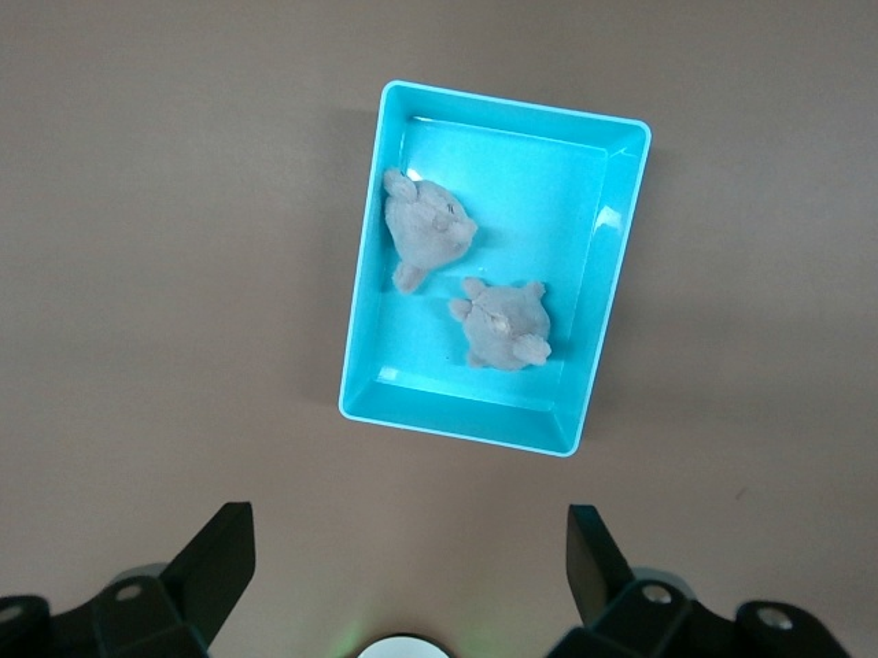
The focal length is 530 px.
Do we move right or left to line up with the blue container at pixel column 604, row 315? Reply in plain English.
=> It's right for the blue container.
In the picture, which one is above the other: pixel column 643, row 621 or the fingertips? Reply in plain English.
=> The fingertips appear above pixel column 643, row 621 in the picture.
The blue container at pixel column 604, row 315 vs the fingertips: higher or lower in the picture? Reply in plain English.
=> The blue container at pixel column 604, row 315 is higher in the picture.
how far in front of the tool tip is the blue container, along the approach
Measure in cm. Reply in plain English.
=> 35.1 centimeters.
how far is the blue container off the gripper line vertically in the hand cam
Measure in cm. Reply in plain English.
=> Target offset 5.0 centimeters up.
